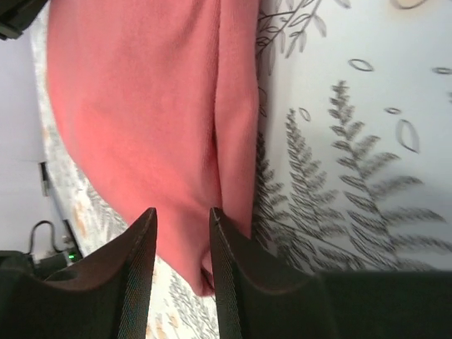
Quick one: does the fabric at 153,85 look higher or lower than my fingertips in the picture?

Higher

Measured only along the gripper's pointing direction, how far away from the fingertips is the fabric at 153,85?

2.2 inches

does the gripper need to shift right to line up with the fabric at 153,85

No

